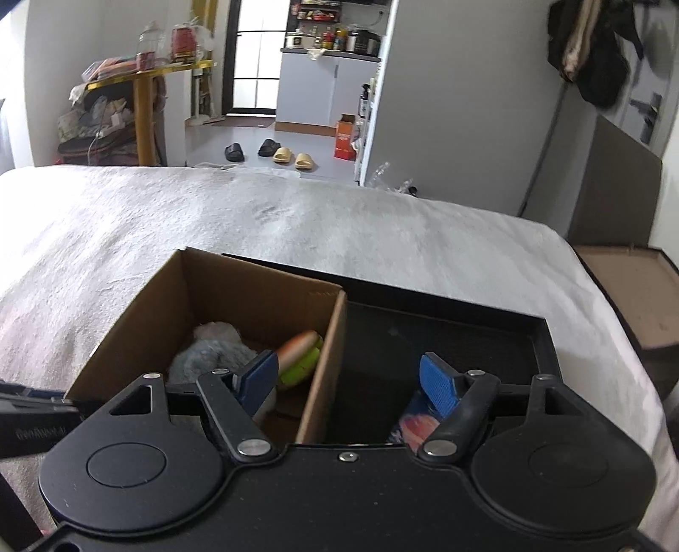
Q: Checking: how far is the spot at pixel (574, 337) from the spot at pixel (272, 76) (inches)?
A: They're about 119.3 inches apart.
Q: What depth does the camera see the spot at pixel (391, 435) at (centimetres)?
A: Its depth is about 21.9 centimetres.
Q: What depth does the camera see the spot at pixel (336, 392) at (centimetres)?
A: Approximately 26.0 centimetres.
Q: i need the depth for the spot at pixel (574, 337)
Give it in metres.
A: Close to 0.354 metres.
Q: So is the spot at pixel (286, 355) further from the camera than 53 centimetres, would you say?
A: no
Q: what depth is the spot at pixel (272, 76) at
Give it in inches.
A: Maybe 95.8 inches.
